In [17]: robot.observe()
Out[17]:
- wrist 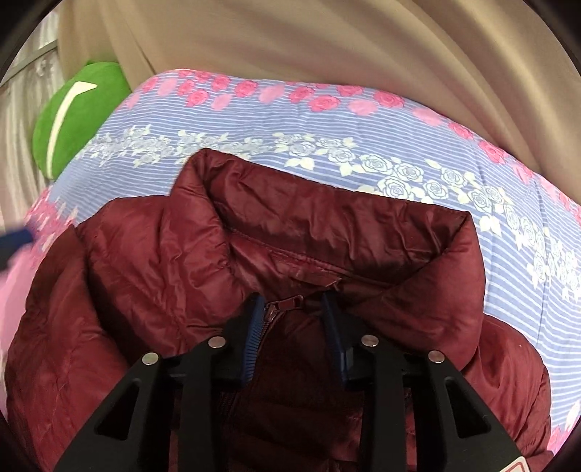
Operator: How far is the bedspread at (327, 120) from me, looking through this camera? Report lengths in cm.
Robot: approximately 19 cm
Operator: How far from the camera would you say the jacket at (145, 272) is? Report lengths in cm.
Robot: approximately 12 cm
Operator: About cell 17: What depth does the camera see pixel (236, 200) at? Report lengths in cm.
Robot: approximately 12 cm
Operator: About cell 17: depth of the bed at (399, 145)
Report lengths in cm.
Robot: approximately 16 cm
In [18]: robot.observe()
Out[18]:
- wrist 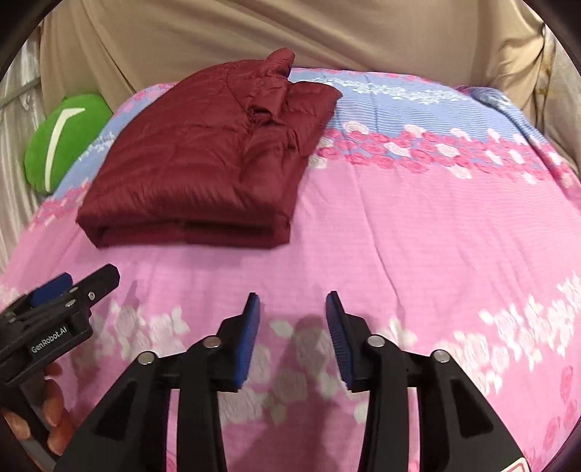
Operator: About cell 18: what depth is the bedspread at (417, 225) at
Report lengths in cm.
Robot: approximately 17 cm
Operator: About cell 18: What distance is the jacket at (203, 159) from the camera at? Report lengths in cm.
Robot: approximately 15 cm
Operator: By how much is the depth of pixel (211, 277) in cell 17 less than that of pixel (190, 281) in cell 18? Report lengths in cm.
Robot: 5 cm
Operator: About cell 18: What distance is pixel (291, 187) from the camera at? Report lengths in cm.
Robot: approximately 17 cm
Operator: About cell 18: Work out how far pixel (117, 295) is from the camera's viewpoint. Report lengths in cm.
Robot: approximately 15 cm
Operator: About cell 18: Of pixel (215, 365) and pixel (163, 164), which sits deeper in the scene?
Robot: pixel (163, 164)
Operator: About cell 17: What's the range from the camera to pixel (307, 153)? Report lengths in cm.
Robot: approximately 17 cm
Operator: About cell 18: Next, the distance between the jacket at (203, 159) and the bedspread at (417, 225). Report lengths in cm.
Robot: approximately 18 cm
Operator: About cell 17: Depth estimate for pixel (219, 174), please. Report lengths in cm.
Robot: approximately 12 cm
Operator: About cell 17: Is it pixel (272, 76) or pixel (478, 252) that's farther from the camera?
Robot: pixel (272, 76)
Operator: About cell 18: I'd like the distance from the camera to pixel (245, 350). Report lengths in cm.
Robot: approximately 8 cm
